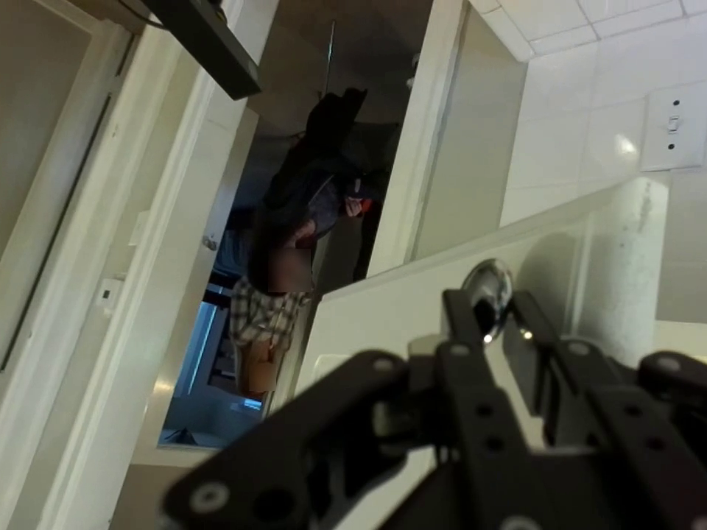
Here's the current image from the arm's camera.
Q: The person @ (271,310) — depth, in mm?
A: About 3377 millimetres.
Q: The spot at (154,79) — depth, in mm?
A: About 1957 millimetres.
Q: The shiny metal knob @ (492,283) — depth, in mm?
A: About 182 millimetres.
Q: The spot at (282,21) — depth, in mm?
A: About 2463 millimetres.
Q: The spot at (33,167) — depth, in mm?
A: About 2758 millimetres.
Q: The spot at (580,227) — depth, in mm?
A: About 179 millimetres.
